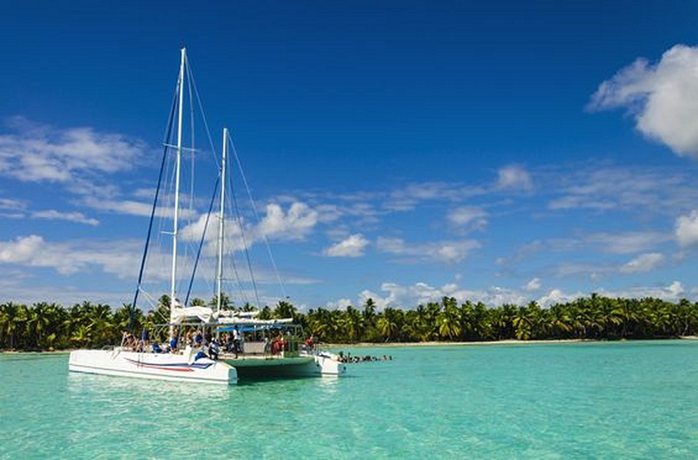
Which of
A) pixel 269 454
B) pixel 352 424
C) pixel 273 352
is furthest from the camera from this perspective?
pixel 273 352

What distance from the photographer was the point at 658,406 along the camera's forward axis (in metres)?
22.8

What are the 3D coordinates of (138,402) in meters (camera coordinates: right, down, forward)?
(-8.50, 6.95, 24.48)

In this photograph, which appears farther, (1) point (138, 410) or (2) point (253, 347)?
(2) point (253, 347)

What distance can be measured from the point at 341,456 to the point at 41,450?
7854mm

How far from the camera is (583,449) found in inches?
615

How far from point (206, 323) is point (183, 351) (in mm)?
2036

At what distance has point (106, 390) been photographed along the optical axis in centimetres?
2914

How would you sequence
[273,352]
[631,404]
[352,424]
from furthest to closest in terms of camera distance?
[273,352]
[631,404]
[352,424]

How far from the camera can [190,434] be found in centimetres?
1759

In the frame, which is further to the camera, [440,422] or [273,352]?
[273,352]

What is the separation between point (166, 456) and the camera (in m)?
15.0

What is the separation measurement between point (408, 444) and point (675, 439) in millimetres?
7386

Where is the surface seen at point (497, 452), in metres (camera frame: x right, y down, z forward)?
(3.72, 5.59, 15.20)

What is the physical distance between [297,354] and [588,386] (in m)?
15.1

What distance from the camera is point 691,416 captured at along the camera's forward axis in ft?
67.0

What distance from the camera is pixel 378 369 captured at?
143ft

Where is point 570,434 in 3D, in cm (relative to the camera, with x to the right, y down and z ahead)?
(640, 591, 1755)

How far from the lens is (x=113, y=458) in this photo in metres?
14.8

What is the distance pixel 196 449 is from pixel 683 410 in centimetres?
1705

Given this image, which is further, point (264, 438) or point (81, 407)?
point (81, 407)

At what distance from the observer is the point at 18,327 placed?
7806 cm

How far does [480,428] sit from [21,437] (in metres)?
13.5
